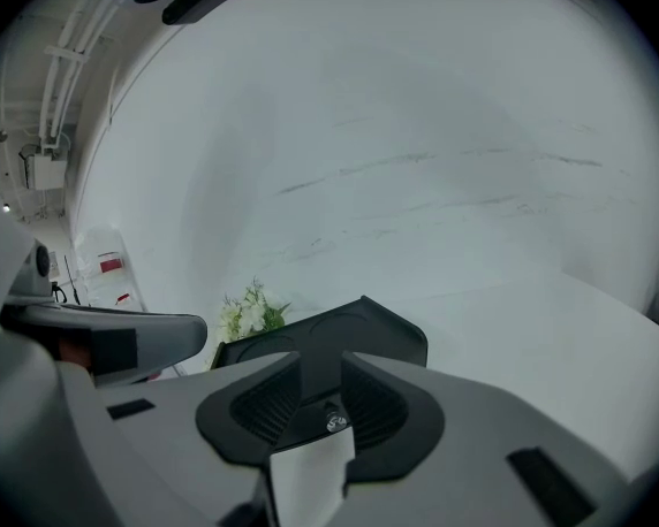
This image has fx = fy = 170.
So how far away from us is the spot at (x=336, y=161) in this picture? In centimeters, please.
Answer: approx. 33.9 cm
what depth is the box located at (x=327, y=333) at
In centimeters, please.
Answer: approx. 22.6 cm
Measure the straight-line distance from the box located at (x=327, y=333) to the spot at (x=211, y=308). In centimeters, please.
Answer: approx. 52.3 cm
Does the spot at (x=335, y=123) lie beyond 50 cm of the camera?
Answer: no
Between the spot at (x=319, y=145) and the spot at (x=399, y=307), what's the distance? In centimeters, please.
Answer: approx. 40.7 cm
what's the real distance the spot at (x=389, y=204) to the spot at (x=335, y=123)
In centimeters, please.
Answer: approx. 20.9 cm
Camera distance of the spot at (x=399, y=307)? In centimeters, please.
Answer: approx. 39.0 cm
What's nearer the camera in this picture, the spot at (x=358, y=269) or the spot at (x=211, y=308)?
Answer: the spot at (x=358, y=269)
